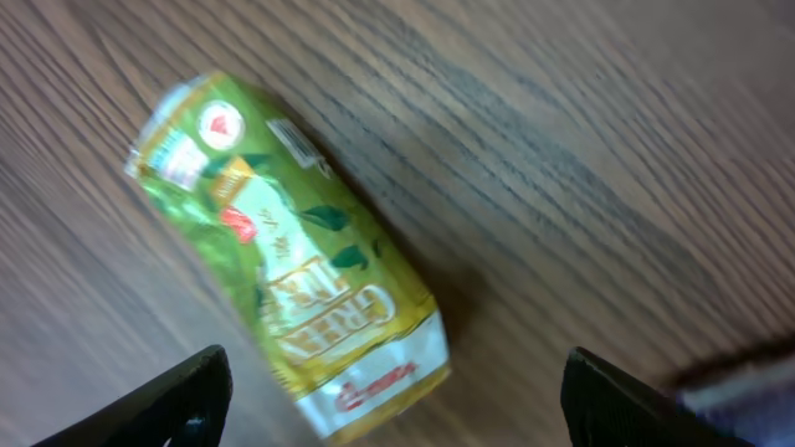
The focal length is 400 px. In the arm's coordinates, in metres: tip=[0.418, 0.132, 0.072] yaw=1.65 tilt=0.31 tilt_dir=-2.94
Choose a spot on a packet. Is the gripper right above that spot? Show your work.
Packet: at (329, 296)
Where the gripper would land: (398, 314)
Gap right in the picture ≈ -0.022 m
Gap up in the picture ≈ 0.007 m
Picture right, in the arm's axes = (cos(yaw), sin(yaw)) = (cos(1.65), sin(1.65)) = (-0.079, 0.997)
Picture up, in the arm's axes = (-sin(yaw), cos(yaw)) = (-0.997, -0.079)
Move = gap right × picture right + gap up × picture up = -0.022 × (-0.079, 0.997) + 0.007 × (-0.997, -0.079) = (-0.005, -0.022) m
Goal = tip + move = (0.418, 0.132) + (-0.005, -0.022) = (0.413, 0.110) m
Distance to move = √((-0.005)² + (-0.022)²) = 0.023 m
Lined up (within 0.02 m)? 0.023 ≥ 0.02, so no
